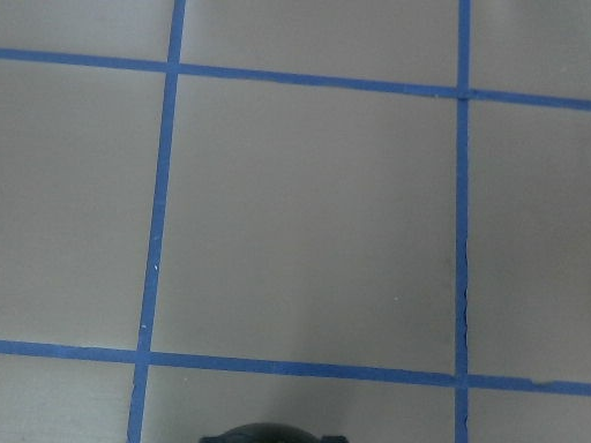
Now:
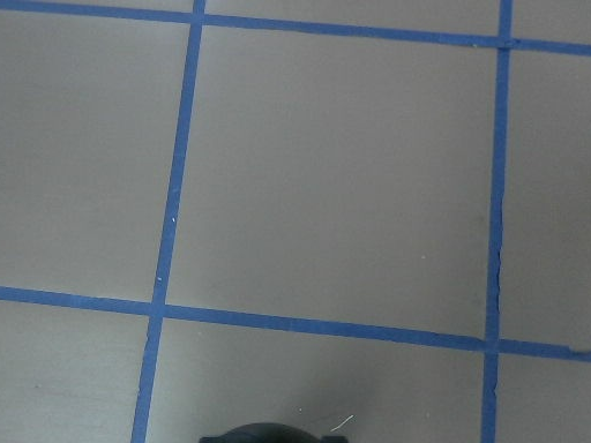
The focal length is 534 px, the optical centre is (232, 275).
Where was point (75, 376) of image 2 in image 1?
[62, 427]
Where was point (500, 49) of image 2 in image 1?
[459, 99]
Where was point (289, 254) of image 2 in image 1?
[269, 298]
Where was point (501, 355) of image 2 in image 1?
[470, 390]
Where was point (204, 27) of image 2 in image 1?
[180, 76]
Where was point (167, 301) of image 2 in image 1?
[152, 348]
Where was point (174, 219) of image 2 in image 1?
[157, 267]
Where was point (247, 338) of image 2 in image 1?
[232, 382]
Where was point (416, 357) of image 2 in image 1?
[392, 394]
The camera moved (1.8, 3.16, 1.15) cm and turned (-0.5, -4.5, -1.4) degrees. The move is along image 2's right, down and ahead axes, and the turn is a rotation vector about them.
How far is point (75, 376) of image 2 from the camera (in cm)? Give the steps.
Same point in image 1: (62, 427)
Lens distortion: small
With the camera's turn undone = (62, 427) rotated by (0.5, 4.5, 1.4) degrees = (104, 415)
Parallax in y = 415 - 376 = 39 px
Pixels from centre = 415 - 275 = 140 px
Depth = (focal length · move down - pixels from centre · move ahead) / parallax = (534 · 3.16 - 140 · 1.15) / 39 = (1687.44 - 161) / 39 = 1526.44 / 39 = 39.1 cm
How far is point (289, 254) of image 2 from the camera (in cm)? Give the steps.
Same point in image 1: (269, 298)
Lens distortion: small
With the camera's turn undone = (269, 298) rotated by (0.5, 4.5, 1.4) degrees = (311, 295)
Parallax in y = 295 - 254 = 41 px
Pixels from centre = 295 - 275 = 20 px
Depth = (focal length · move down - pixels from centre · move ahead) / parallax = (534 · 3.16 - 20 · 1.15) / 41 = (1687.44 - 23) / 41 = 1664.44 / 41 = 40.6 cm
